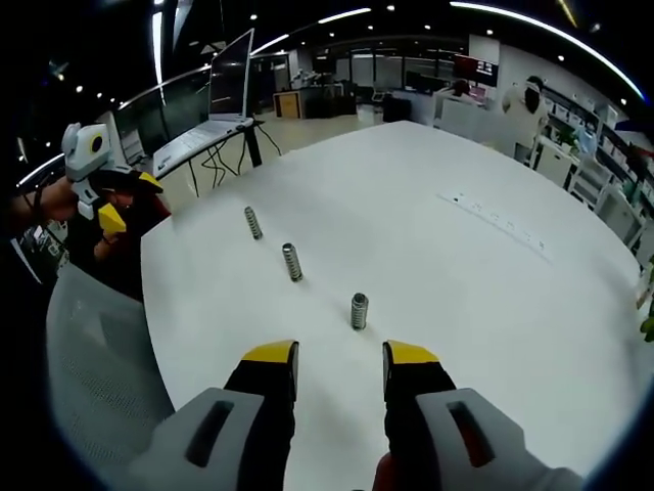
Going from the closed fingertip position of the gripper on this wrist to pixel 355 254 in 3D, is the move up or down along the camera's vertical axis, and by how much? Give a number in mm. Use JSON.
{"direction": "up", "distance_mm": 56}

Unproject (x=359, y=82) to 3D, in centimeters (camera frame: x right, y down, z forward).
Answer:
(60.1, -419.8, 419.8)

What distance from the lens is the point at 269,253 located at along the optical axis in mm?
318

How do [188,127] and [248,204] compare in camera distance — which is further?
[188,127]

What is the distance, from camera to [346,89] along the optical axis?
415.6cm

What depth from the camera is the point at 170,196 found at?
2.267 m

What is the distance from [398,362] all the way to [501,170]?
754 millimetres

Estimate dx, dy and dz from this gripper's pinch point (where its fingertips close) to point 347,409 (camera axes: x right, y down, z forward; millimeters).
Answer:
(8, 90, 40)

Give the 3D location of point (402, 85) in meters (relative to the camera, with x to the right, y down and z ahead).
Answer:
(1.590, -3.916, 3.863)

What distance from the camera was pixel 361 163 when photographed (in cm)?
52.8

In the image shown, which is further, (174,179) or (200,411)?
(174,179)

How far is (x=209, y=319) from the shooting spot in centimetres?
24.0

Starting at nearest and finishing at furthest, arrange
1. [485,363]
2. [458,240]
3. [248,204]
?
[485,363], [458,240], [248,204]

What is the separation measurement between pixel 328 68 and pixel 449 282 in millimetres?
5623

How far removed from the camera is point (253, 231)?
33.2 centimetres

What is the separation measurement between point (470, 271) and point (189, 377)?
0.399 meters

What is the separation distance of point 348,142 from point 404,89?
449.7cm

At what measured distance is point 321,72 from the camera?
3.836m

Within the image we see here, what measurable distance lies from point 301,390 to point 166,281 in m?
0.292

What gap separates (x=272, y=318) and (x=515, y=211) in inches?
21.19

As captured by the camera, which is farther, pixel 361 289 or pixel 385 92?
pixel 385 92

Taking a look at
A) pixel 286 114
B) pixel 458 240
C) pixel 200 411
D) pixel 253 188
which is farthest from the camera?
pixel 286 114

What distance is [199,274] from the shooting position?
0.296 metres

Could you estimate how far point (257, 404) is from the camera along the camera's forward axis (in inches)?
2.22

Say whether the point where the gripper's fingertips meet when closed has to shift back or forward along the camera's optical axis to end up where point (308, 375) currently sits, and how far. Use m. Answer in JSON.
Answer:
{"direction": "forward", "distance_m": 0.067}

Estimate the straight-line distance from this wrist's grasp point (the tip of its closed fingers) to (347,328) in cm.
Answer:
10.7

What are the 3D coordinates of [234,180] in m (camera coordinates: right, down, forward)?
(-0.274, -0.190, 0.524)
